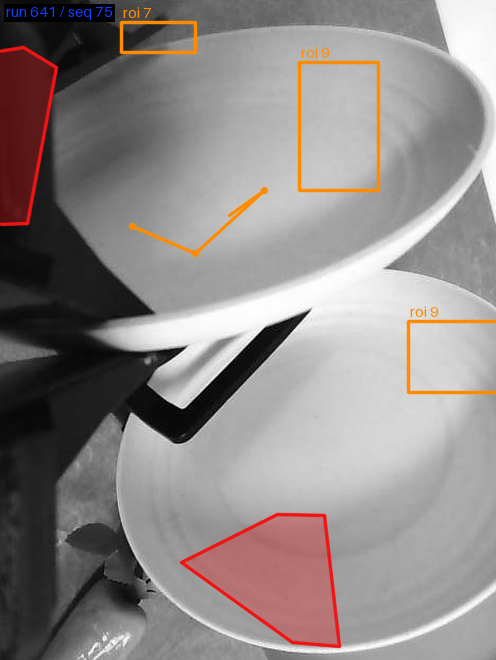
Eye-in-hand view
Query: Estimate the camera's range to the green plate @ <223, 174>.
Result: 193 mm
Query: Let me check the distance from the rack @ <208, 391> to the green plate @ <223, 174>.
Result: 113 mm
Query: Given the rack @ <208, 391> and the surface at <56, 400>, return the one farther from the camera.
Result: the rack @ <208, 391>
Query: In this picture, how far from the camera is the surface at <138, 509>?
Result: 226 mm
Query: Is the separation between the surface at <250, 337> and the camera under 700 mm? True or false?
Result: true
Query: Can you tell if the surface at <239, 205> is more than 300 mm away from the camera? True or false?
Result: false
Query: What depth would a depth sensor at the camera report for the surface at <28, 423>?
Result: 67 mm
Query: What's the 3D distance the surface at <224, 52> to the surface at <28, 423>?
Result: 217 mm
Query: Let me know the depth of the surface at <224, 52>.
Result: 229 mm
